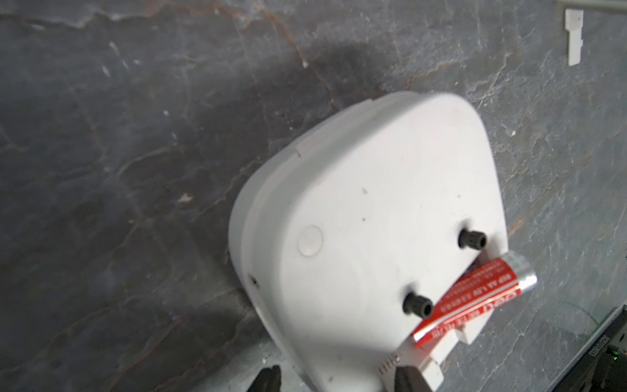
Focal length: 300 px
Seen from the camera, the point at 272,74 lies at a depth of 4 in.
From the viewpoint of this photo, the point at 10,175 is 3 in away.
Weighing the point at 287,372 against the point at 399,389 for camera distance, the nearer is the point at 399,389.
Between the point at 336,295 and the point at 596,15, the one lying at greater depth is the point at 596,15.
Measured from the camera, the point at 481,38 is 6 in away.
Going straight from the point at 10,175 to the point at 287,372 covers 4 in.
